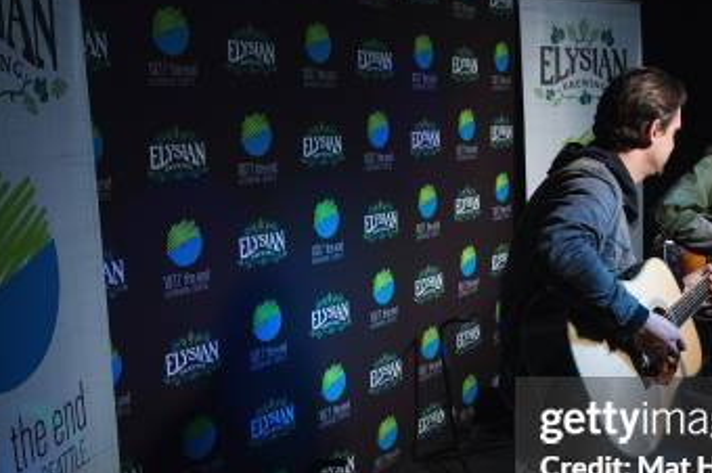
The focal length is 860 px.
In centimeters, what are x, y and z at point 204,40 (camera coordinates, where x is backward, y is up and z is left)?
(-313, 69, 53)

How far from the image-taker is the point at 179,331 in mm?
3065

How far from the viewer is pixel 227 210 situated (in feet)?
10.7

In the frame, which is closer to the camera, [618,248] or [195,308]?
[618,248]

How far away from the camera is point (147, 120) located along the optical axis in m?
2.91

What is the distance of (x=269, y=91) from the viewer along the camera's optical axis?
11.3 ft

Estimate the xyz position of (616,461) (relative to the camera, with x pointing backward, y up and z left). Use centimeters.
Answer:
(-248, -66, -77)

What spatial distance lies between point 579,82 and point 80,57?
3.56 m

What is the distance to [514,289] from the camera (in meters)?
2.51

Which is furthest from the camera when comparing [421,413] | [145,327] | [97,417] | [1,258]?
[421,413]

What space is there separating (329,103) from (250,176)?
24.2 inches

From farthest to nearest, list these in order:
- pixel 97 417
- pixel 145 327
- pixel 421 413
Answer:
pixel 421 413 → pixel 145 327 → pixel 97 417

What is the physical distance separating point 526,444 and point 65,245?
1.44 metres

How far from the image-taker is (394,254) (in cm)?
422

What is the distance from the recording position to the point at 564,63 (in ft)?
16.9

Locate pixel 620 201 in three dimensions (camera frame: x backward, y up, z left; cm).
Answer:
(-253, 10, -78)

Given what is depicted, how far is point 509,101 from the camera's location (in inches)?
200

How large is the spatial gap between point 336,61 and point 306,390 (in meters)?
1.43

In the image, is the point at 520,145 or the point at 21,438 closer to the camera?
the point at 21,438

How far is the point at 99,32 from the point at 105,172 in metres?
0.43

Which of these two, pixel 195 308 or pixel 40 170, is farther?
pixel 195 308

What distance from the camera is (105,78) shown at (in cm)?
278

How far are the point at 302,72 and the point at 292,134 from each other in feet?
0.88
